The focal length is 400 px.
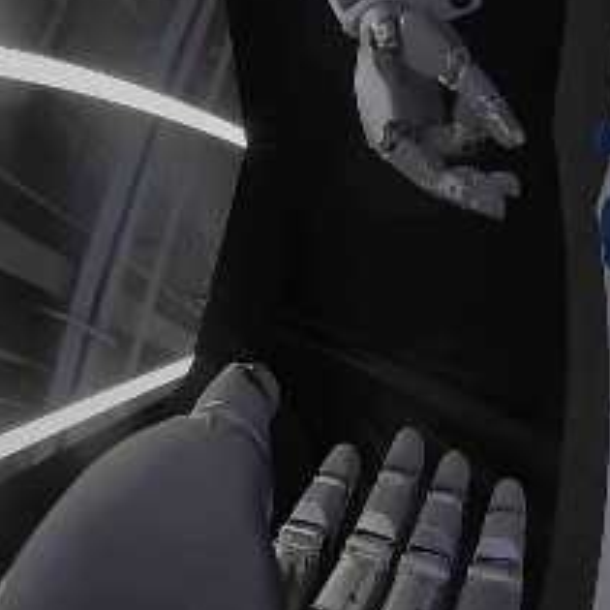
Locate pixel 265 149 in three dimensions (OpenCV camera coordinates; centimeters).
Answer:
(-14.0, -49.3, 155.4)

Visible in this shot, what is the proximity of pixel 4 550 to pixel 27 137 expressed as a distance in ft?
5.909

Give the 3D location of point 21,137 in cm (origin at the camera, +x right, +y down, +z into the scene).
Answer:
(-139.4, -76.3, 167.1)

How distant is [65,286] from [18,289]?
31.7cm

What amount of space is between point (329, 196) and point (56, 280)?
1609mm

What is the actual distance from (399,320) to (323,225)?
0.376 m

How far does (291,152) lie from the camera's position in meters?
1.509

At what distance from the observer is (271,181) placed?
1513 millimetres

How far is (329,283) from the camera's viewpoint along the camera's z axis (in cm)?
133.9

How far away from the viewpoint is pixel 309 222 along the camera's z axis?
4.654ft

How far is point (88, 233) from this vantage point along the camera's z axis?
2170 mm

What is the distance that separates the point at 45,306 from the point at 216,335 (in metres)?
1.290

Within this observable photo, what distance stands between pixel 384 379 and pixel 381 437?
158 millimetres

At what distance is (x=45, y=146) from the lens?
181.0 cm

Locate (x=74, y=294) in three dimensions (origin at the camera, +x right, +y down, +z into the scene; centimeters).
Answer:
(-136.6, -8.9, 213.1)

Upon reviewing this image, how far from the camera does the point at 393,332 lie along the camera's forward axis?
123.4 cm

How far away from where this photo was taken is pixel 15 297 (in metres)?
1.765

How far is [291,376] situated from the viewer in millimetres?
1223
